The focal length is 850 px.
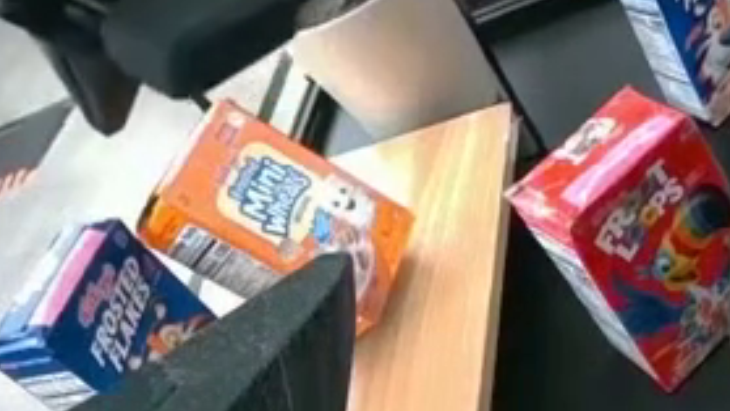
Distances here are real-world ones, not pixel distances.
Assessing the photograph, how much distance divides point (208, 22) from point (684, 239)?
0.694 ft

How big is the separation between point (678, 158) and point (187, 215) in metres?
0.21

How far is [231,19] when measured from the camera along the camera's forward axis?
0.953 ft

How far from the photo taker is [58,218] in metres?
3.05

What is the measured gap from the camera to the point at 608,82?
56.1 centimetres

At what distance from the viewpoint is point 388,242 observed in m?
0.45

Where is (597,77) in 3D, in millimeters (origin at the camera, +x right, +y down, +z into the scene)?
(163, -89, 573)

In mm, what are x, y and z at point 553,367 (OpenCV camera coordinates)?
(97, 82, 431)

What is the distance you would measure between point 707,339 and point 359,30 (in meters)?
0.28

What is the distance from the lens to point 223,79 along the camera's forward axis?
298 mm

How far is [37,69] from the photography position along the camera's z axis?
4.43 meters

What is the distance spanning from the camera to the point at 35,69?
4436mm

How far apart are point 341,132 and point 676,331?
390 millimetres

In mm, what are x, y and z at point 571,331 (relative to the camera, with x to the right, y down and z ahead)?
(109, 65, 440)

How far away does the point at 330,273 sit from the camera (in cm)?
10.0

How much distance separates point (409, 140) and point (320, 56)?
3.14 inches

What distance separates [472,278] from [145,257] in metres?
0.16

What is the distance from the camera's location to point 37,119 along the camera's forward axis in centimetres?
388.8
